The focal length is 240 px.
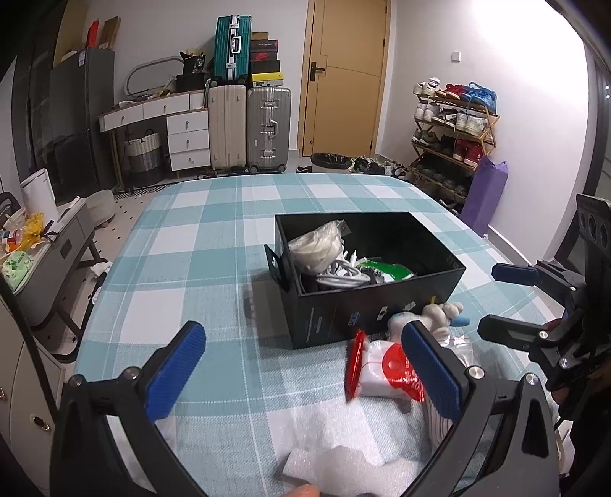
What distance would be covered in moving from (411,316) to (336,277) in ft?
0.299

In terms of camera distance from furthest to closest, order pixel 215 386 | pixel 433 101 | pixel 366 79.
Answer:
1. pixel 366 79
2. pixel 433 101
3. pixel 215 386

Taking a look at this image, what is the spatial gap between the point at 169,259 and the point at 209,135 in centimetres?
170.3

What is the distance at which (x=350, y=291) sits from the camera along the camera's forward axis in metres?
0.168

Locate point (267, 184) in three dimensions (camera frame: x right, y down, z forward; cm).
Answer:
(-8.4, -15.7, 51.4)

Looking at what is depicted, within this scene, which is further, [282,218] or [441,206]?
[441,206]

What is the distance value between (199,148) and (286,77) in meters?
1.104

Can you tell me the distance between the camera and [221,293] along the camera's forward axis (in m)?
0.250

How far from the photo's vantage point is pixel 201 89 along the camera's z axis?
1368 millimetres

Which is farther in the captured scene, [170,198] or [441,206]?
[441,206]

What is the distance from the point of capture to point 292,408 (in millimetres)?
157

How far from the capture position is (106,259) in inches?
35.48

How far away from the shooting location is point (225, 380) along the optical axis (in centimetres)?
17.0

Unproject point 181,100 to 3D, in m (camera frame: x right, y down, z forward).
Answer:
(-0.944, -1.174, 1.332)

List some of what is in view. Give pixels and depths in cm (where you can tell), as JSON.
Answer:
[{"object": "red-and-white packet", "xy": [382, 369], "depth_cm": 16.6}, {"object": "white plush toy", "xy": [428, 315], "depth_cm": 20.8}, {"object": "shoe rack", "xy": [454, 134]}, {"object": "black box", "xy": [376, 306], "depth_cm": 18.9}]

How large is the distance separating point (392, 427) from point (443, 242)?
13.53 inches

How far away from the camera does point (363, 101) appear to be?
6.960 feet

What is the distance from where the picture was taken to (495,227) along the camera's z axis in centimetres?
123.8
